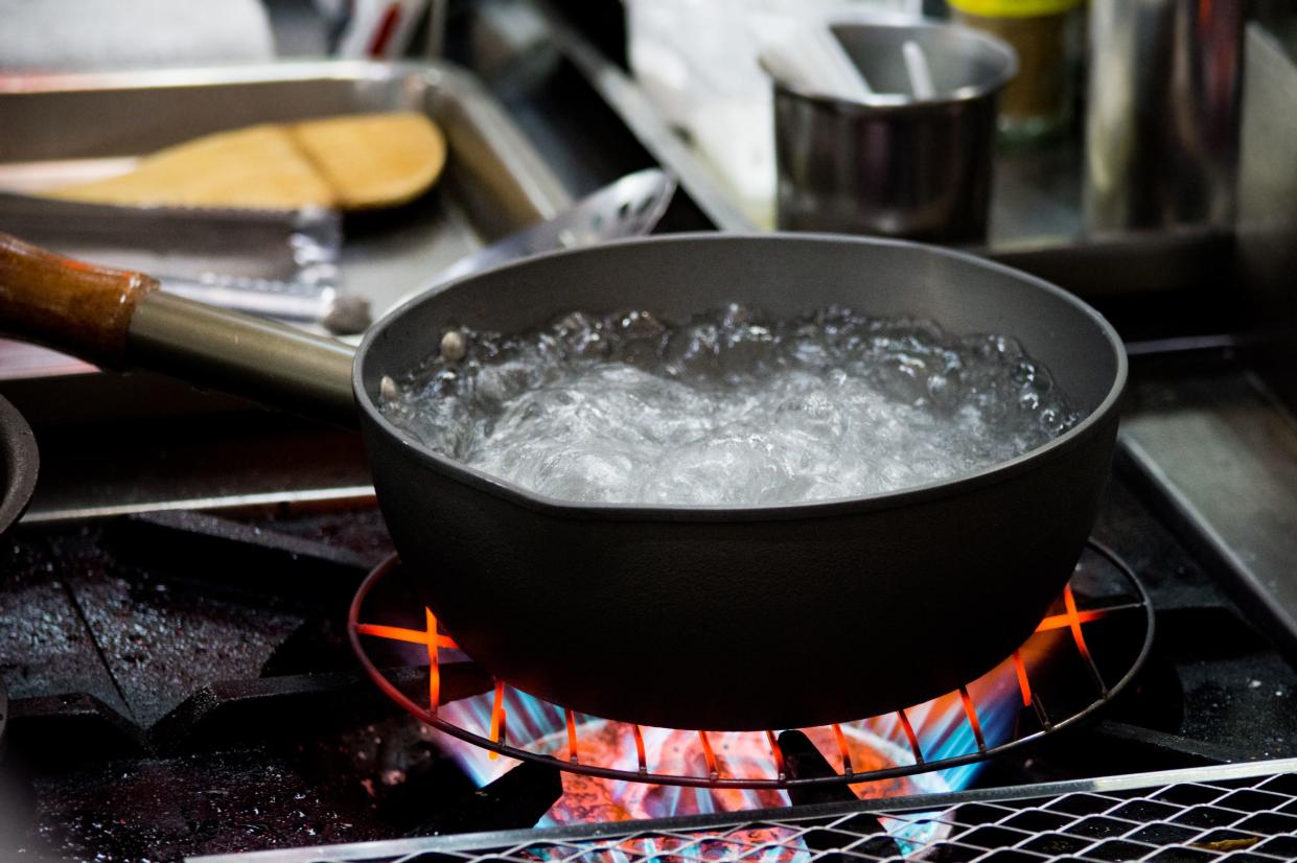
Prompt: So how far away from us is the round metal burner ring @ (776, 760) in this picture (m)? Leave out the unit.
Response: 0.636

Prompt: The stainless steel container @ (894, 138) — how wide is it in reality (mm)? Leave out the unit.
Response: 108

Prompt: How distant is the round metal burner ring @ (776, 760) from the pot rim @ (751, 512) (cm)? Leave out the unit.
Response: 11.3

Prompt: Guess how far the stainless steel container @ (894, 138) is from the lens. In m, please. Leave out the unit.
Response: 0.865

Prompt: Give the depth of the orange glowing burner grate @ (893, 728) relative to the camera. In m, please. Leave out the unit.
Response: 0.698

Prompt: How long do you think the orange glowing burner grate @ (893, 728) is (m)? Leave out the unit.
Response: 0.218

